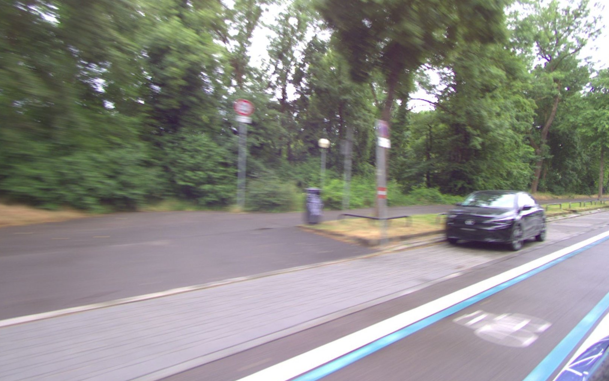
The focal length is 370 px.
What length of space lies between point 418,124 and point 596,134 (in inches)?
765

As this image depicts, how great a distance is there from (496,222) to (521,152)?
28076 mm

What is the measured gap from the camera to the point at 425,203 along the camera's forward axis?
22382 millimetres

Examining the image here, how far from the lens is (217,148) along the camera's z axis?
62.8ft

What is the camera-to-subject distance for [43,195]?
418 inches

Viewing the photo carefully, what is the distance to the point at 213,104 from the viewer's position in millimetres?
19257

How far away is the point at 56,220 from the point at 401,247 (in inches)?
365

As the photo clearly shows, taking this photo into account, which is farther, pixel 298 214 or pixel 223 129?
pixel 223 129

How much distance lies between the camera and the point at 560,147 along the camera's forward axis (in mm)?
48831

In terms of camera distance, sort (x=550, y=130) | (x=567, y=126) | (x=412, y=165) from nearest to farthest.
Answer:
(x=412, y=165) < (x=567, y=126) < (x=550, y=130)

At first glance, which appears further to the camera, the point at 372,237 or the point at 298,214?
the point at 298,214

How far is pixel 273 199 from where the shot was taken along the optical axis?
1420 centimetres

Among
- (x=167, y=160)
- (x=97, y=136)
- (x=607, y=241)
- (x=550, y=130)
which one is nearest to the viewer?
(x=607, y=241)

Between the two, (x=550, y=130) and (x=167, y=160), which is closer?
(x=167, y=160)

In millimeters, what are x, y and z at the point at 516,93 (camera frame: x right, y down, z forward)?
(17563, -7779, 32216)

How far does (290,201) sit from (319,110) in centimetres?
1679

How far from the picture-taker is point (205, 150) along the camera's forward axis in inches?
723

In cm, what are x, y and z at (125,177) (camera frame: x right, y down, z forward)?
(-655, -44, 1318)

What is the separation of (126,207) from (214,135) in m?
7.30

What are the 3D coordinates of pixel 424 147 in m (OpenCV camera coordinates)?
(10.77, -3.72, 34.53)

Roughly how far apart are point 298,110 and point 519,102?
17871mm

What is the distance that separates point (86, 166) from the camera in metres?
12.1

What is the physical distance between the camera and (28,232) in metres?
7.95
